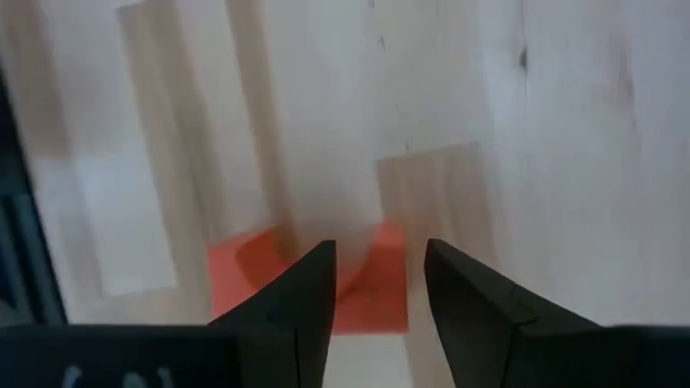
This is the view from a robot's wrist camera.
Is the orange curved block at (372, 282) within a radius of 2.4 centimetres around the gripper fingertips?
yes
